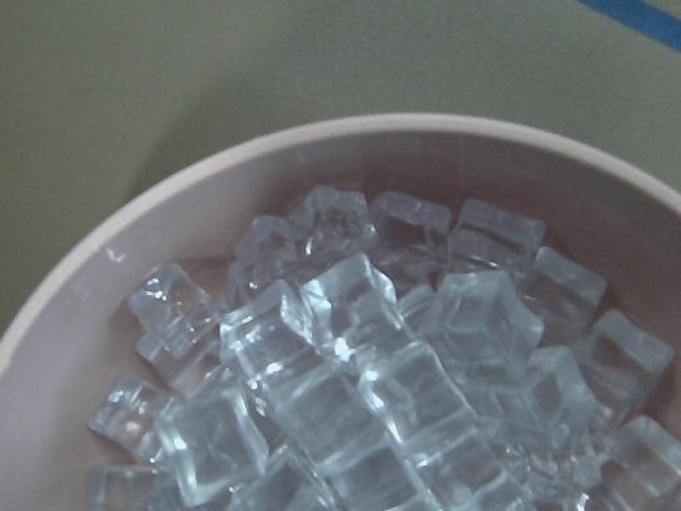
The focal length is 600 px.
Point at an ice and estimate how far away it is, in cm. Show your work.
Position in the image: (211, 441)
Opposite edges: (192, 397), (229, 484)
Apparent size = √((229 - 192)² + (484 - 397)²) = 95 px
Physical size ≈ 2.6 cm
Depth = focal length · physical size / apparent size = 600 · 2.6 / 95 = 16.4 cm
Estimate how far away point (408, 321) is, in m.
0.168
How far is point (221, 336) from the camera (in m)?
0.170
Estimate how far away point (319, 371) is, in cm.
16.5
